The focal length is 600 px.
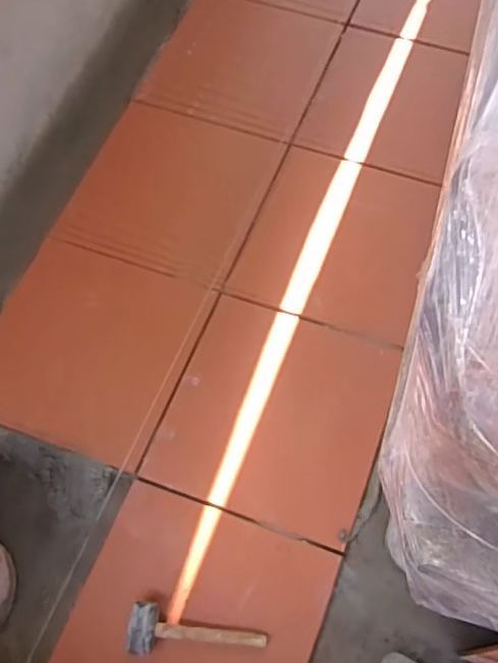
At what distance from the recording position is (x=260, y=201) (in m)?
1.682

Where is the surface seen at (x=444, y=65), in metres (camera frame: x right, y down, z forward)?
(0.601, -0.811, 1.820)

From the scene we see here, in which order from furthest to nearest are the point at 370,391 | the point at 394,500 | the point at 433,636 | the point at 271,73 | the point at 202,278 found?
the point at 271,73
the point at 202,278
the point at 370,391
the point at 433,636
the point at 394,500

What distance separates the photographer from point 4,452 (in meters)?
1.473

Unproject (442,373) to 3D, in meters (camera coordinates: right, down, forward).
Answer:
(0.235, 0.051, 0.701)

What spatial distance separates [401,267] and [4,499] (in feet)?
3.668

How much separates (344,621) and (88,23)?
68.15 inches

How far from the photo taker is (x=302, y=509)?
133.6cm

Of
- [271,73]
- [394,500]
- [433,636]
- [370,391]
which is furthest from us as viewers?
[271,73]

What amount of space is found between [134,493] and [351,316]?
26.66 inches

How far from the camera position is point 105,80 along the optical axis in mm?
1935

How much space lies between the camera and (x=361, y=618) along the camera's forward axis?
1220mm

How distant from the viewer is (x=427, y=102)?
1.769 meters

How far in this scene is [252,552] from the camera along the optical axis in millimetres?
1312

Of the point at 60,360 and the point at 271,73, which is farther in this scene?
the point at 271,73

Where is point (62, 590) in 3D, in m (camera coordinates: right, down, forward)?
(-0.404, 0.567, 1.315)

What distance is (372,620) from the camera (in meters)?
1.216

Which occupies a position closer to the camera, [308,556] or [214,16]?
[308,556]

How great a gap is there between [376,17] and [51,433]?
5.387 feet

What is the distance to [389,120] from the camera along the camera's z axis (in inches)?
69.87

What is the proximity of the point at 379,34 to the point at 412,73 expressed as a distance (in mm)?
225

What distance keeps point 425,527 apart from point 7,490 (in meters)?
0.997
